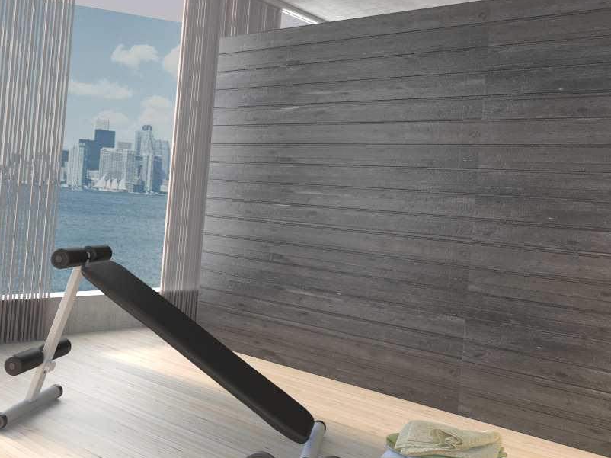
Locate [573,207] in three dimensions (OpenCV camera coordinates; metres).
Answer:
(1.25, -0.10, 3.21)

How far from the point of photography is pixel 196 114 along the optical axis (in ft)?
17.1

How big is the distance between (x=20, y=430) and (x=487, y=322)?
222 centimetres

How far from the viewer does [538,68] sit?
3.33 m

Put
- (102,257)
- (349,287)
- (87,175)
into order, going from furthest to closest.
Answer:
1. (87,175)
2. (349,287)
3. (102,257)

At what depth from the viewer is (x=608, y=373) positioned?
3108 millimetres

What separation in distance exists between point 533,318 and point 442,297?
48cm

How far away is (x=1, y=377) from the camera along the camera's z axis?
11.2 ft

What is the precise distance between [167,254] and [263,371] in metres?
1.47

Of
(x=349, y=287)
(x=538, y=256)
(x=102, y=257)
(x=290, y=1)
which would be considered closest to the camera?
(x=102, y=257)

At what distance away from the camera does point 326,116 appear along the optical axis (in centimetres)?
411

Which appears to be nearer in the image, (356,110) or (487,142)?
(487,142)

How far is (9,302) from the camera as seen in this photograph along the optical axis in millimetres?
4123

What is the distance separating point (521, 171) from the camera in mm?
3372

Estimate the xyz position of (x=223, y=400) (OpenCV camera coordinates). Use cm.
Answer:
(-41, 86, 340)

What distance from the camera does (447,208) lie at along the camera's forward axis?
3601mm

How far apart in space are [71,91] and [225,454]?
31.8 metres

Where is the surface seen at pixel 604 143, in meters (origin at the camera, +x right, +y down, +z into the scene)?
(1.36, -0.39, 3.14)

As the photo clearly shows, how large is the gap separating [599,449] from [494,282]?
0.87m

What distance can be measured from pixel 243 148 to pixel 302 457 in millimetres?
2439

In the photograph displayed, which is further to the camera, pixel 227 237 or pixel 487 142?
pixel 227 237

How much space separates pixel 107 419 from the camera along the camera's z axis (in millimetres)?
2947

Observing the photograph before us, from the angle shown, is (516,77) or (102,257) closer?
(102,257)
